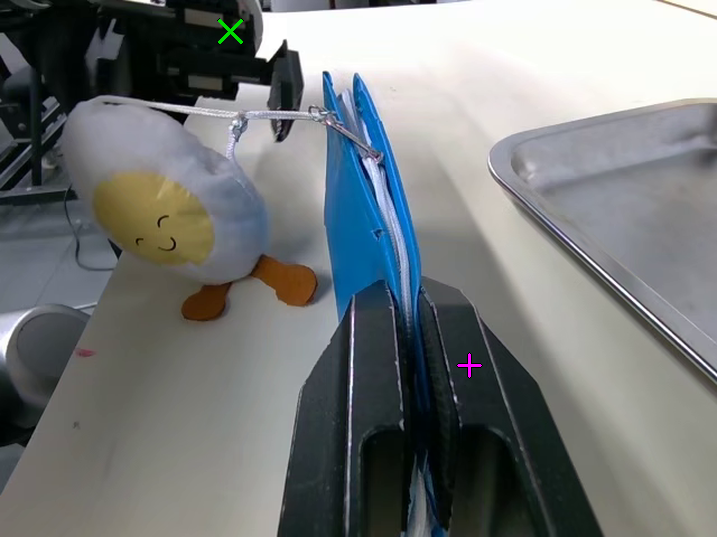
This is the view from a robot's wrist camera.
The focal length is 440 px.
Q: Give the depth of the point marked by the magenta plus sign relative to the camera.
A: Roughly 6.5 cm.
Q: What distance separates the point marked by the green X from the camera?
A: Roughly 22.5 cm.
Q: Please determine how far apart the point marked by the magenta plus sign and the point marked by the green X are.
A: Roughly 22.6 cm.
